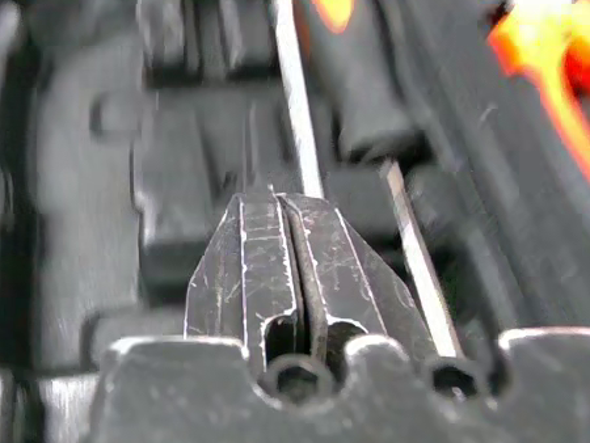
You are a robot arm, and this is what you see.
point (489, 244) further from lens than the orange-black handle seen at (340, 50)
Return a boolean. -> false
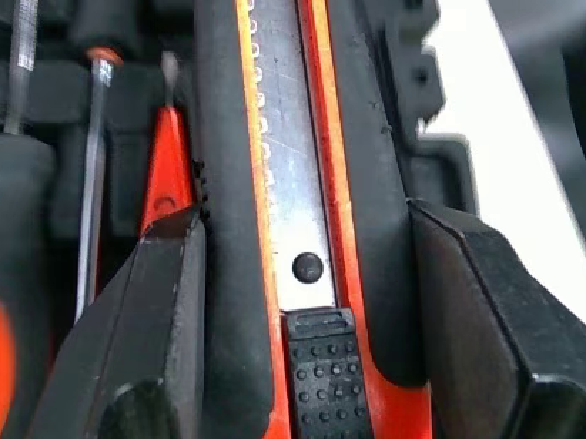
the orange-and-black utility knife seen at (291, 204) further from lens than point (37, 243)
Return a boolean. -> false
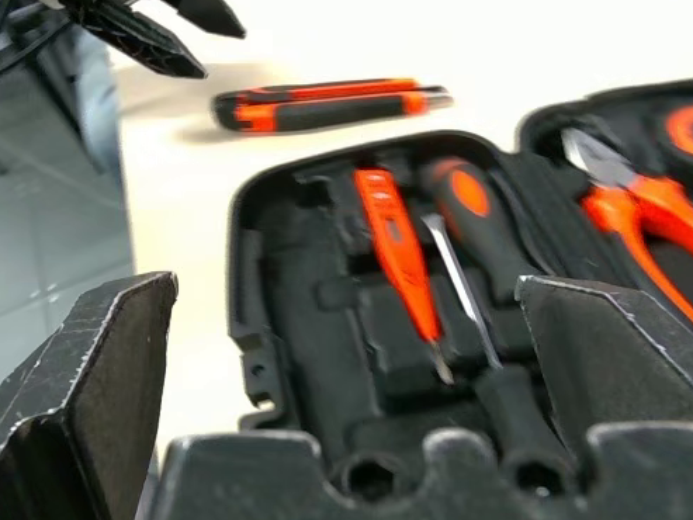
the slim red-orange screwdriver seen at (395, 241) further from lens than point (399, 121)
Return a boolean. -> false
